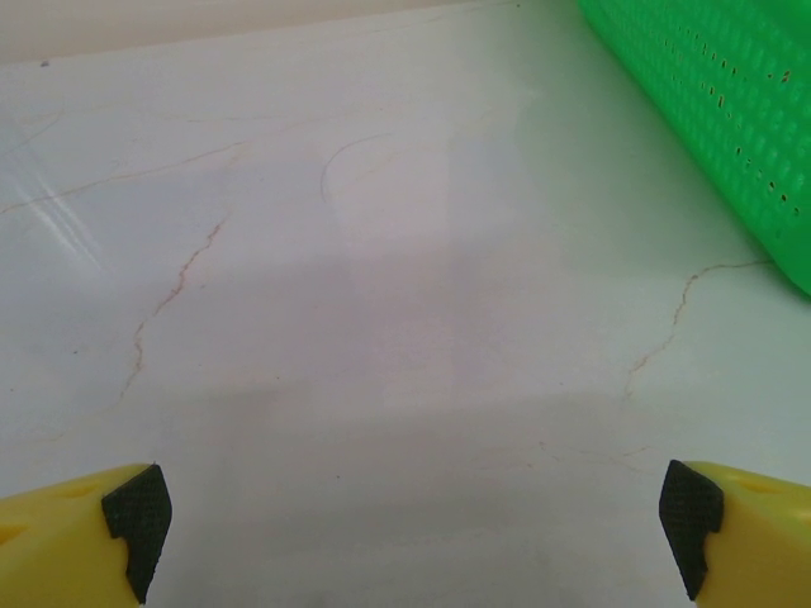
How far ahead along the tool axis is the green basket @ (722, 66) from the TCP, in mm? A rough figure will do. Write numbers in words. One hundred thirty-seven millimetres.
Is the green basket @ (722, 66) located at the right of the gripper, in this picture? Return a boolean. True
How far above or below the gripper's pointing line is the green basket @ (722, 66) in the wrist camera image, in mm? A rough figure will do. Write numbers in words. Up by seventy-two millimetres.
